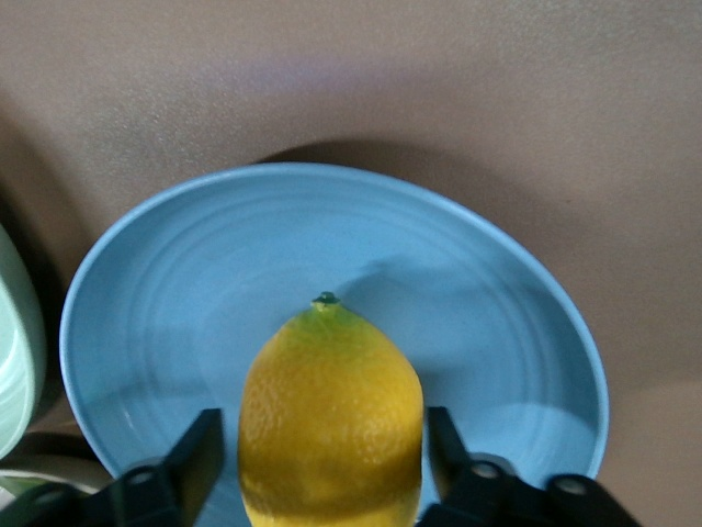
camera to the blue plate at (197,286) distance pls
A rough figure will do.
The blue plate at (197,286) sits about 16 centimeters away.
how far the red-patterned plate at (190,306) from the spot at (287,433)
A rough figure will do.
No red-patterned plate in view, so I can't say.
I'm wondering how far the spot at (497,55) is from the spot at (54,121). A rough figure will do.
Somewhere around 16 centimeters.
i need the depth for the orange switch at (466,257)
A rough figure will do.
I can't tell, because I don't see any orange switch.
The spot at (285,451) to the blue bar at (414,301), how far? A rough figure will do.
I don't see any blue bar in this image.
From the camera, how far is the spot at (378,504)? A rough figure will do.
Estimated at 11 centimeters.
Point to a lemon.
(329,405)
